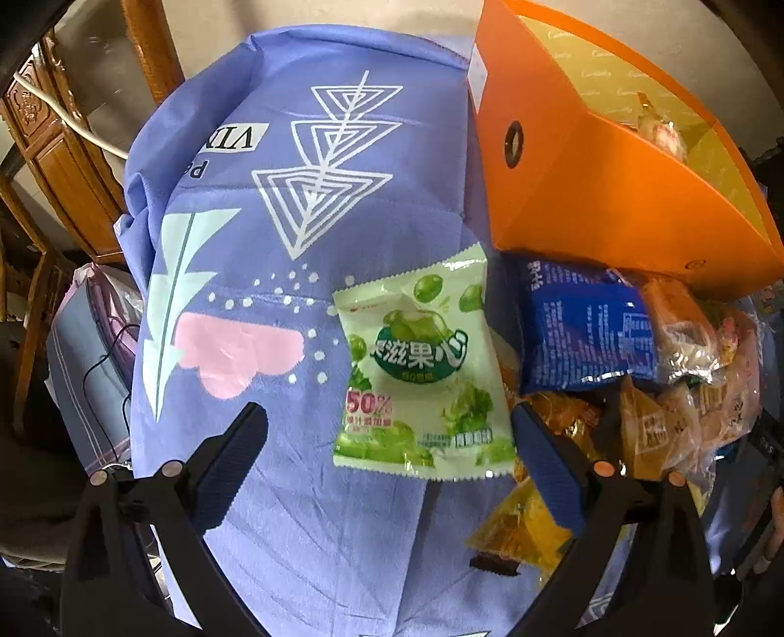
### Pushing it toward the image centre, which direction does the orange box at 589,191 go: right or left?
left

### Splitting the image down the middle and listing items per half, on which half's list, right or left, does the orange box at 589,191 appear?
right

